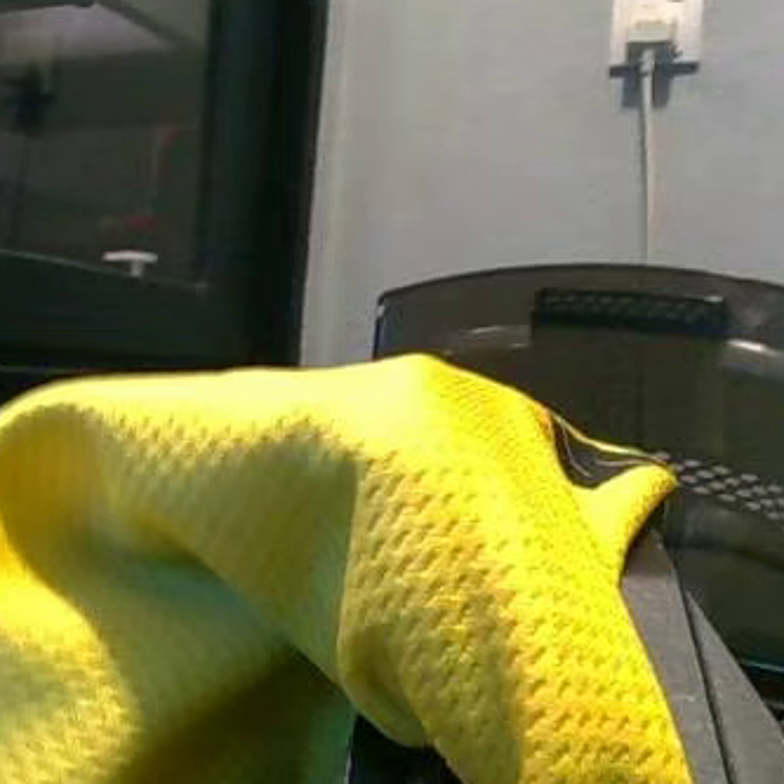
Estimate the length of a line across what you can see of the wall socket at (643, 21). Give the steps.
Physical size: about 7.8 cm
Opposite edges: (613, 21), (700, 21)
Size in pixels = 700 - 613 = 87 px
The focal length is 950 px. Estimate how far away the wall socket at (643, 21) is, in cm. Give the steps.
Depth = focal length * physical size / size in pixels = 950 * 7.8 / 87 = 85.2 cm
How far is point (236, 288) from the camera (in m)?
0.926
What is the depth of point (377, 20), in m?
0.979
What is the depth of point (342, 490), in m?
0.067
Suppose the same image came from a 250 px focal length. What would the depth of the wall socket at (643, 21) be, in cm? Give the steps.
Depth = focal length * physical size / size in pixels = 250 * 7.8 / 87 = 22.4 cm
